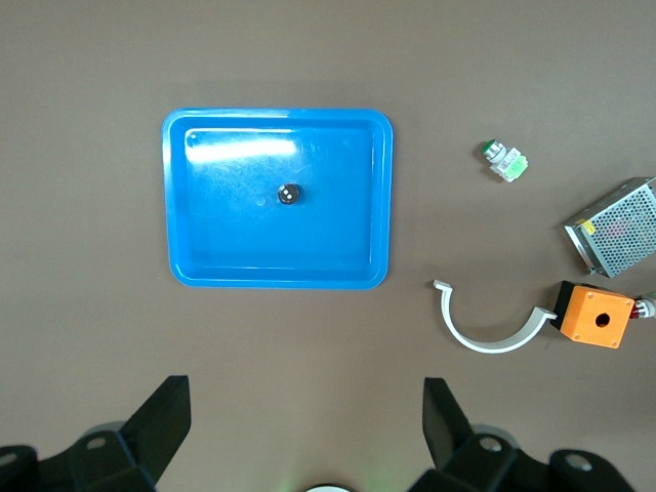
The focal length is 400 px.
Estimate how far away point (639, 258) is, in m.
0.595
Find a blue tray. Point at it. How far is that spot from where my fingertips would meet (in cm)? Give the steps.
Where the fingertips would meet: at (306, 400), depth ≈ 16.4 cm
Blue tray: at (236, 236), depth ≈ 62.2 cm
Forward = object depth − fingertip depth = 62.2 − 16.4 = 45.8 cm
Right of the fingertips ≈ -13.8 cm
Down from the fingertips ≈ -8.4 cm
Distance = √(forward² + right² + down²) = √(45.8² + (-13.8)² + (-8.4)²) = 48.6 cm
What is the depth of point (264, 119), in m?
0.568
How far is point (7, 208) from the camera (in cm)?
61.7
